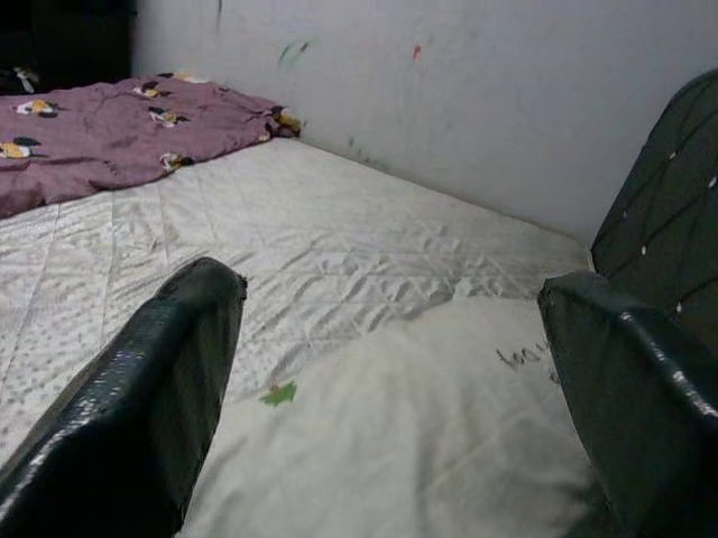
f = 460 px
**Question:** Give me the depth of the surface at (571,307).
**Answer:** about 91 mm

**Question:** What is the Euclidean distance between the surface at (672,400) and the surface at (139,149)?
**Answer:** about 1272 mm

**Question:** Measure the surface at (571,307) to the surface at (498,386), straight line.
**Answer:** about 395 mm

